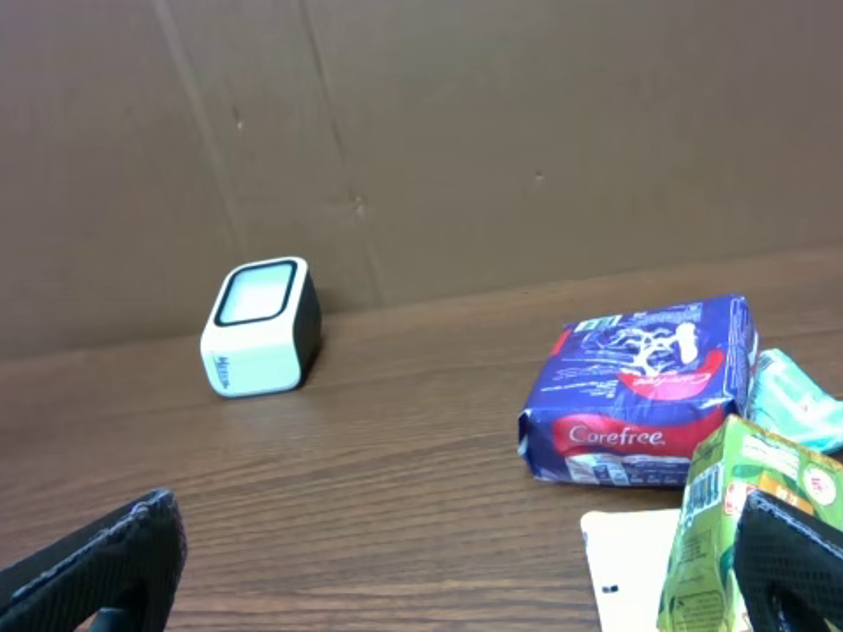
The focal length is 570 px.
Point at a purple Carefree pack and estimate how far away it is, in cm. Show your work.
Pixel: (643, 382)
Opposite edges: (534, 390), (747, 390)
Size in the image = 747 - 534 = 213 px
True size ~ 11.8 cm
Distance = focal length * true size / size in the image = 570 * 11.8 / 213 = 31.6 cm
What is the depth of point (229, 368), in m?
0.514
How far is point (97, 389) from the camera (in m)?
0.603
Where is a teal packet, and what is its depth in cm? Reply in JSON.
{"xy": [796, 411], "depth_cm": 33.3}
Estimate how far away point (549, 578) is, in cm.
29.4
